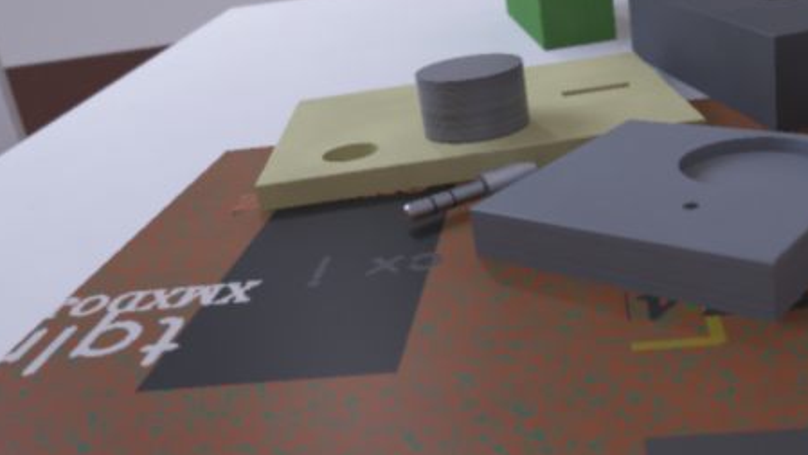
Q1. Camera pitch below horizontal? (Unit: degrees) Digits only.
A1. 21

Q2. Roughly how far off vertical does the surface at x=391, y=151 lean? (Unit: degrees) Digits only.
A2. 90

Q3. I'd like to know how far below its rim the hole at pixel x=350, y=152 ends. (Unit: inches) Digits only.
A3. 0.2

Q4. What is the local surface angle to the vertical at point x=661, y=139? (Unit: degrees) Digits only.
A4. 90

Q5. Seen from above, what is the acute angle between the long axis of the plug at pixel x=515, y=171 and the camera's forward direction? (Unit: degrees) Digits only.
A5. 66

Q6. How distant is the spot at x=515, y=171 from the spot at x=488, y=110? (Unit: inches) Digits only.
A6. 1.5

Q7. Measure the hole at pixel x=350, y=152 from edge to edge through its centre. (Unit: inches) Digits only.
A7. 0.9

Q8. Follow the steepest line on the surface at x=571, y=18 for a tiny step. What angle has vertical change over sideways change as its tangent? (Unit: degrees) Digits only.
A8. 90

